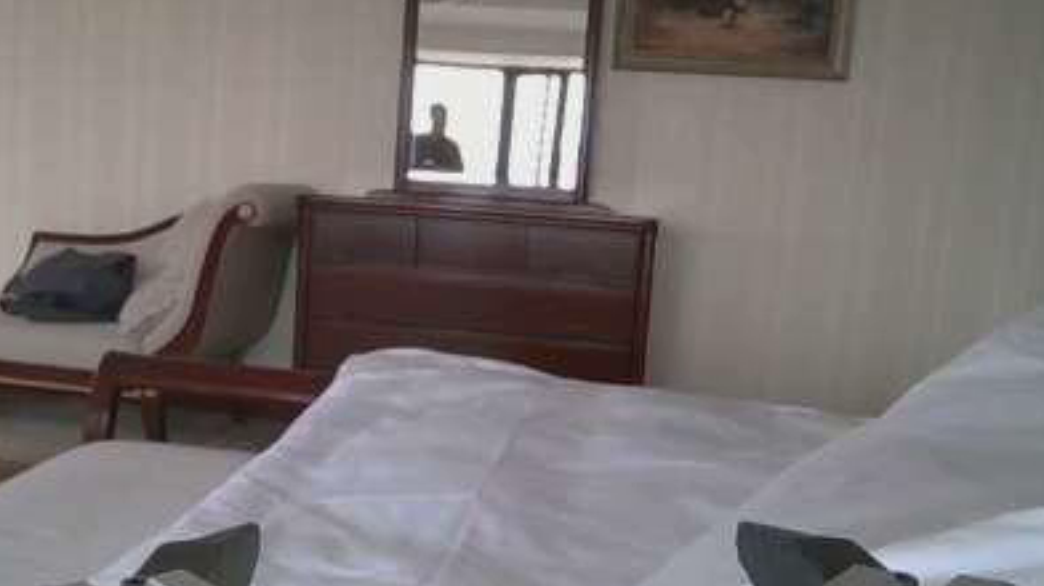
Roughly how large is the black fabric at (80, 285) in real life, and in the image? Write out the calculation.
Physical size ≈ 43.7 cm
Opposite edges: (6, 285), (131, 285)
Size in the image = 131 - 6 = 125 px
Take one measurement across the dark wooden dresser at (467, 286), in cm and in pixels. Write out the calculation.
Physical size ≈ 113.1 cm
Opposite edges: (299, 279), (648, 294)
Size in the image = √((648 - 299)² + (294 - 279)²) = 349 px
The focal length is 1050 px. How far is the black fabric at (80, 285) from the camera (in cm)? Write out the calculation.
Depth = focal length · physical size / size in the image = 1050 · 43.7 / 125 = 367.1 cm
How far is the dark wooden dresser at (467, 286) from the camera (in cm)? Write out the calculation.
Depth = focal length · physical size / size in the image = 1050 · 113.1 / 349 = 340.3 cm
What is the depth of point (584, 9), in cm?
367.1
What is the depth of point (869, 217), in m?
3.641
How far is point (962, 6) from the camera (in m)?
3.524
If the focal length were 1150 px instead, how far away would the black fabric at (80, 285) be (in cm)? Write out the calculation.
Depth = focal length · physical size / size in the image = 1150 · 43.7 / 125 = 402.0 cm
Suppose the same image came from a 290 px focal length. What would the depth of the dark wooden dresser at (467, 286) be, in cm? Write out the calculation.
Depth = focal length · physical size / size in the image = 290 · 113.1 / 349 = 94.0 cm
